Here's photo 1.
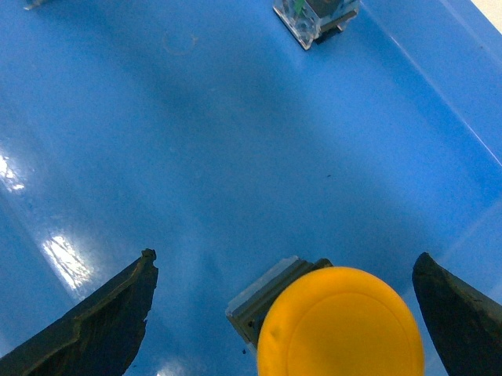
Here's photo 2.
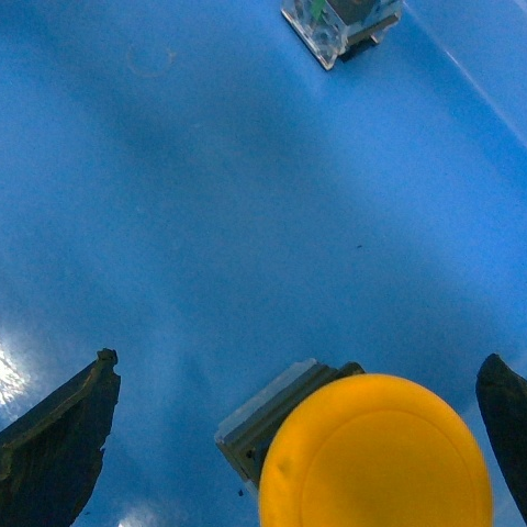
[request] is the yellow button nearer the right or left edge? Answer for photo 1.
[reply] right
